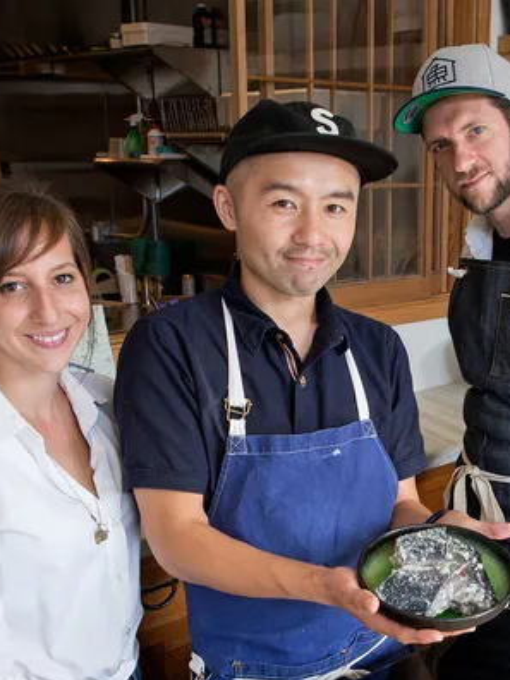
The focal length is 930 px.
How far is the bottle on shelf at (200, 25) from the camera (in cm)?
370.9
